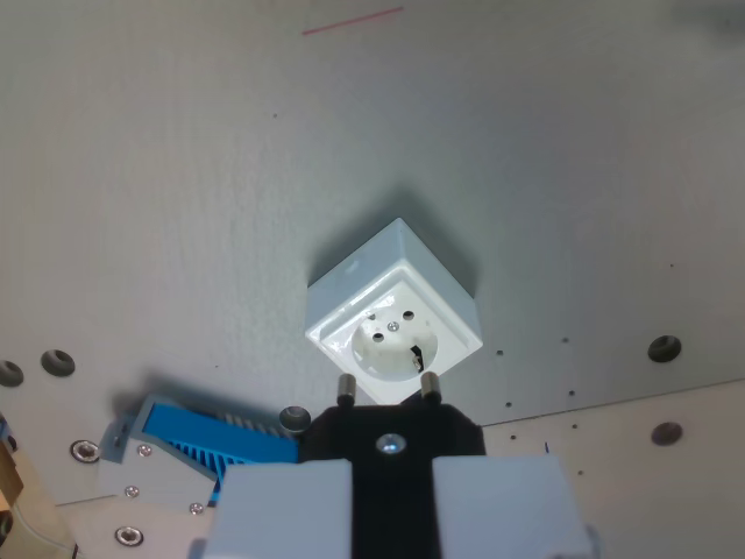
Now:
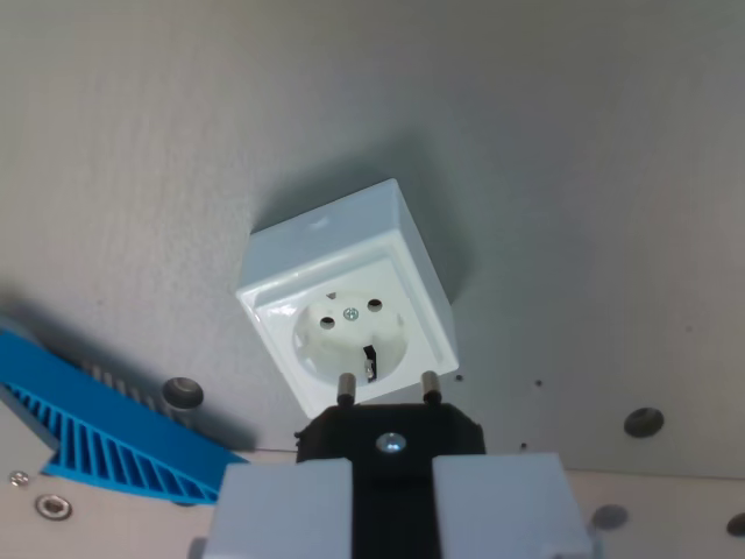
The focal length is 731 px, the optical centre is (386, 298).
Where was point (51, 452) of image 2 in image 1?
[213, 483]
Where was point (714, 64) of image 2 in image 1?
[610, 66]
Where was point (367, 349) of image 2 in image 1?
[413, 349]
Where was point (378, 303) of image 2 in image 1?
[411, 313]
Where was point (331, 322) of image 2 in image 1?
[380, 336]
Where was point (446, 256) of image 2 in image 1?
[457, 263]
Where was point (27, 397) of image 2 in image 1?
[185, 447]
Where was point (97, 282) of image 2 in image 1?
[211, 352]
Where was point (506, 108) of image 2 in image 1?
[464, 145]
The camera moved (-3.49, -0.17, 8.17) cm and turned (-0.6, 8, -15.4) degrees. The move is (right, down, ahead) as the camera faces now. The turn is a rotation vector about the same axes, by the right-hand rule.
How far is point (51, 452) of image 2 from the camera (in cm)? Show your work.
In image 1: (213, 483)
Lens distortion: small
Without the rotation = (213, 483) rotated by (0.6, -8, 15.4) degrees = (58, 415)
Disparity in y = 415 - 452 = -37 px
Pixels from centre = 415 - 298 = 117 px
Depth = (focal length × move down - pixels from centre × move ahead) / disparity = (731 × (-0.17) - 117 × 8.17) / (-37) = (-124.27 - 955.89) / (-37) = -1080.16 / (-37) = 29.2 cm
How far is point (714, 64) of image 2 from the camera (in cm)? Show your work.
In image 1: (610, 66)
Lens distortion: small
Without the rotation = (610, 66) rotated by (0.6, -8, 15.4) degrees = (556, 119)
Disparity in x = 556 - 714 = -158 px
Pixels from centre = 556 - 386 = 170 px
Depth = (focal length × move right - pixels from centre × move ahead) / disparity = (731 × (-3.49) - 170 × 8.17) / (-158) = (-2551.19 - 1388.9) / (-158) = -3940.09 / (-158) = 24.9 cm
